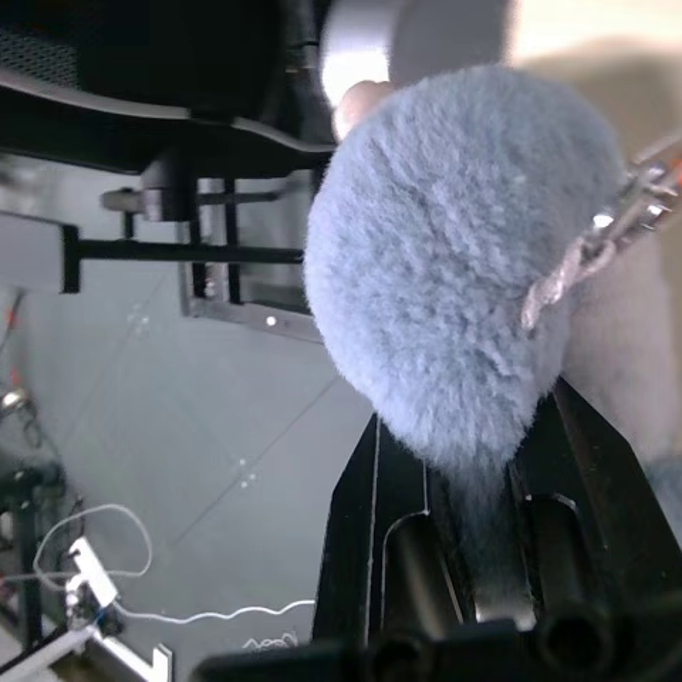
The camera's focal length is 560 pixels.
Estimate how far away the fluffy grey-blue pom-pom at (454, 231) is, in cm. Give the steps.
True size ≈ 5.0 cm
Opposite edges: (392, 430), (506, 68)
Apparent size = √((506 - 392)² + (430 - 68)²) = 380 px
Distance = focal length · true size / apparent size = 560 · 5.0 / 380 = 7.4 cm
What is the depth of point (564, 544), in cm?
6.1
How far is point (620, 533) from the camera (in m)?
0.060
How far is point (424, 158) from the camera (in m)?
0.070
